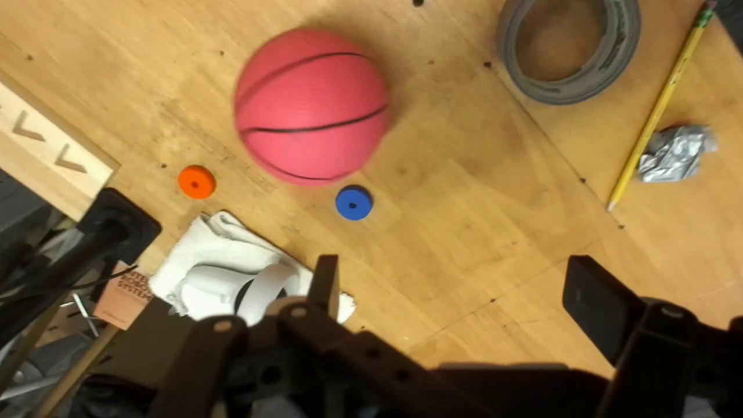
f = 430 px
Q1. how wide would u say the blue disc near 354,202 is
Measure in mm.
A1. It's about 38 millimeters across.

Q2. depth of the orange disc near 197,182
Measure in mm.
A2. The depth is 454 millimeters.

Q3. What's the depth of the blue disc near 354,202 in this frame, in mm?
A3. Approximately 432 millimeters.

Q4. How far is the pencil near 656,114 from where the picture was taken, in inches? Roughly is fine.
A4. It's 14 inches away.

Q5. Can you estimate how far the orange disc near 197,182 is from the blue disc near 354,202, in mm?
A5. Best guess: 171 millimeters.

